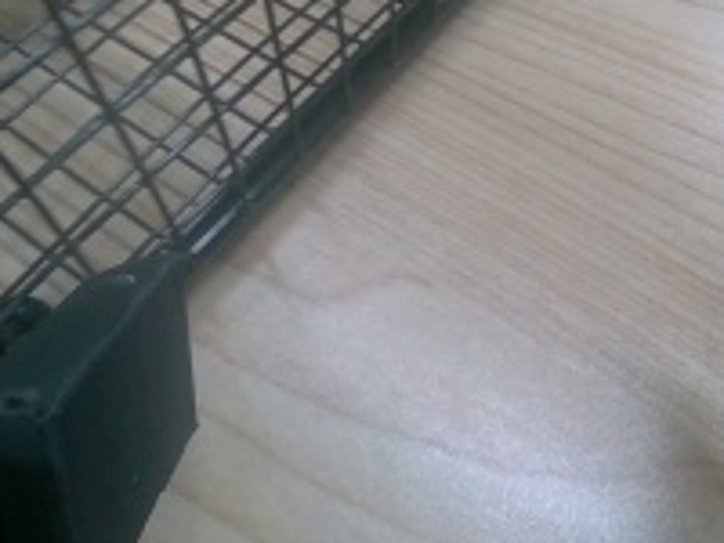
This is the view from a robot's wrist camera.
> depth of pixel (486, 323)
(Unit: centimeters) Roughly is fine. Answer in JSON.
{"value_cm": 12}
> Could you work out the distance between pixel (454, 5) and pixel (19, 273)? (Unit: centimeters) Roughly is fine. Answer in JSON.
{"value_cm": 10}
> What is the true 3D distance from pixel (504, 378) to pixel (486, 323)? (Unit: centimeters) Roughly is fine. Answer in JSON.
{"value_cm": 1}
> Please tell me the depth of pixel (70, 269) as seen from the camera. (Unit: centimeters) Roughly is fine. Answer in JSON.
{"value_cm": 13}
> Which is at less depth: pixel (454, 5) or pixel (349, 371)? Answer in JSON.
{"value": "pixel (349, 371)"}
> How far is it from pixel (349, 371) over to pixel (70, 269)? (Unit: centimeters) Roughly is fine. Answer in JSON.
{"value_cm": 5}
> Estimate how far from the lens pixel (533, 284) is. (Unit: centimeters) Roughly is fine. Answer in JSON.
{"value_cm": 13}
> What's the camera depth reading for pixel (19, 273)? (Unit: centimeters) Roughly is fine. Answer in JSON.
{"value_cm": 13}
